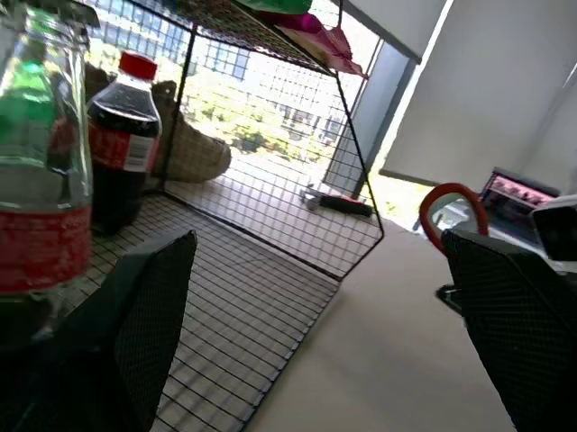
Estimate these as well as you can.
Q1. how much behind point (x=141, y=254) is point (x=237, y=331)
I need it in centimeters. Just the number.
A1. 18.8

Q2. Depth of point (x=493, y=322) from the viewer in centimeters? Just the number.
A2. 7.7

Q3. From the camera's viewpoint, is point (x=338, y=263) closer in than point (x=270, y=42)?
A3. Nope.

